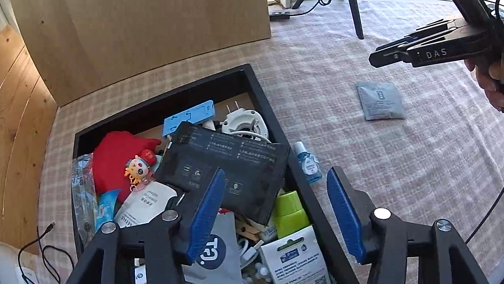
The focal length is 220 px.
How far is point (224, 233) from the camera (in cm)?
18.0
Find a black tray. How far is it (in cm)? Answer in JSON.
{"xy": [262, 100], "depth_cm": 27.3}
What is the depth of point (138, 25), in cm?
31.9
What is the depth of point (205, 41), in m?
0.38
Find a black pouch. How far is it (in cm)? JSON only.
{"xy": [226, 160], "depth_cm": 20.9}
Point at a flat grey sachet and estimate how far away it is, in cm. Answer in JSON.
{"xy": [381, 100], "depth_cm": 31.5}
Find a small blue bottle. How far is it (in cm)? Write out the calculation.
Pixel: (309, 162)
Endpoints: (298, 141), (317, 181)
Apparent size = √((317 - 298)² + (181 - 141)²) = 44 px
Actual size ≈ 5.6 cm
Depth = focal length × actual size / apparent size = 220 × 5.6 / 44 = 28.0 cm
